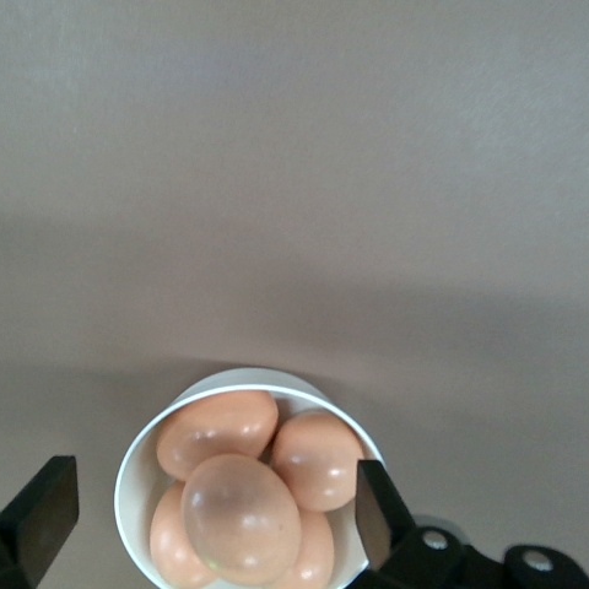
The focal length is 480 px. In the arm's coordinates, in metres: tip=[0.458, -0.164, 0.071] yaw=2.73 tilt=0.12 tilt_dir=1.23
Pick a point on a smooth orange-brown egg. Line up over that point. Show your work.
Smooth orange-brown egg: at (233, 422)
Where the gripper would land: (225, 409)
Gap right in the image: about 0.004 m
Gap up in the image: about -0.006 m
Image right, in the arm's axes = (cos(yaw), sin(yaw)) = (cos(2.73), sin(2.73)) = (-0.916, 0.400)
Image up, in the arm's axes = (-sin(yaw), cos(yaw)) = (-0.400, -0.916)
Move = gap right * image right + gap up * image up = 0.004 * (-0.916, 0.400) + (-0.006) * (-0.400, -0.916) = (-0.001, 0.007) m
Target = tip + move = (0.458, -0.164) + (-0.001, 0.007) = (0.457, -0.157) m
Length of the move = sqrt((-0.001)^2 + 0.007^2) = 0.007 m
Lined up before the move (within 0.02 m)? 0.007 < 0.02, so yes
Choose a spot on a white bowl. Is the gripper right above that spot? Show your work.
White bowl: at (141, 484)
Where the gripper would land: (225, 409)
Gap right in the image: about -0.041 m
Gap up in the image: about -0.041 m
Image right, in the arm's axes = (cos(yaw), sin(yaw)) = (cos(2.73), sin(2.73)) = (-0.916, 0.400)
Image up, in the arm's axes = (-sin(yaw), cos(yaw)) = (-0.400, -0.916)
Move = gap right * image right + gap up * image up = -0.041 * (-0.916, 0.400) + (-0.041) * (-0.400, -0.916) = (0.054, 0.021) m
Target = tip + move = (0.458, -0.164) + (0.054, 0.021) = (0.512, -0.143) m
Length of the move = sqrt(0.054^2 + 0.021^2) = 0.058 m
Lined up (within 0.02 m)? 0.058 >= 0.02, so no
